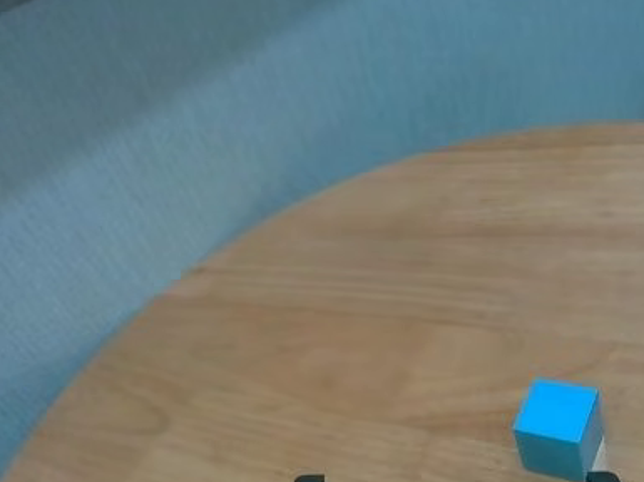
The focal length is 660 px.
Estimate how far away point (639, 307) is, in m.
0.359
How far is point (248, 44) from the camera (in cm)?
51.4
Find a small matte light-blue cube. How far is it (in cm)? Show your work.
Location: (557, 424)
Endpoints: (547, 474), (570, 383)
Size in the image = sqrt((570 - 547)**2 + (474 - 383)**2) = 94 px
Actual size ~ 4.2 cm
Distance from the camera = focal length * actual size / size in the image = 660 * 4.2 / 94 = 29.5 cm
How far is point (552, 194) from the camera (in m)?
0.460
